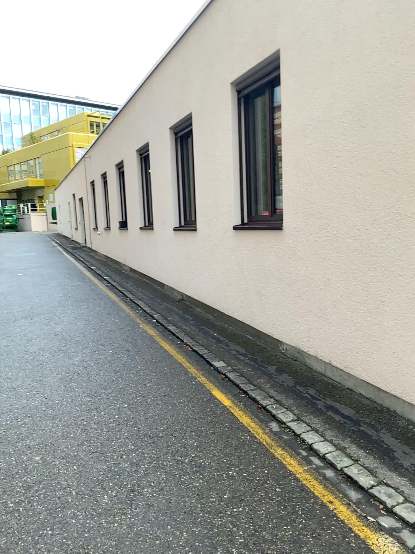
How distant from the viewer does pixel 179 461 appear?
115 inches

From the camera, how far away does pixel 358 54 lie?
3.44 m

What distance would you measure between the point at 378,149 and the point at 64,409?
3083 mm

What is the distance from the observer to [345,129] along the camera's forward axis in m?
3.64

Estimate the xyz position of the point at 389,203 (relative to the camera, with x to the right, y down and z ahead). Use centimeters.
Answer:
(130, -48, 328)

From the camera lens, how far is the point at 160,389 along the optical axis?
4.08 m

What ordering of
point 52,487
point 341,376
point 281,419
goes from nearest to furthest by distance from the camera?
point 52,487 → point 281,419 → point 341,376

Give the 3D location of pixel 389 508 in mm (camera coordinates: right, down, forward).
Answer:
(979, 1274, 2467)

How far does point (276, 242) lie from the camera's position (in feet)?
15.9

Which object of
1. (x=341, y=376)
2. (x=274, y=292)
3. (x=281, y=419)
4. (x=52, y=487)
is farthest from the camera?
(x=274, y=292)

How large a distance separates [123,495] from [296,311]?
8.49 feet

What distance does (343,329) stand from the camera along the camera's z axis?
3.93 m

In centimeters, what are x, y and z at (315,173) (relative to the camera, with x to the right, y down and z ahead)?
(97, -87, 409)

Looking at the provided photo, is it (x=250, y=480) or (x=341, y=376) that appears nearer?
(x=250, y=480)

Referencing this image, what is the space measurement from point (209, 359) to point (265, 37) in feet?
11.5

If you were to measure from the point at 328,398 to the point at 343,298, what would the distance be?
2.72ft

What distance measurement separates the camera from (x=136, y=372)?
450 centimetres

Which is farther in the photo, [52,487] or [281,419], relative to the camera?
[281,419]

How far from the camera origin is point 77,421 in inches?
135

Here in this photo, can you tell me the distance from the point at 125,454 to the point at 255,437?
91 cm

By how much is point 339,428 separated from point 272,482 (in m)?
0.82

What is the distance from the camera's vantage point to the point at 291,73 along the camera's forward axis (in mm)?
4352

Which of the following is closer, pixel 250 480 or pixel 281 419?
pixel 250 480
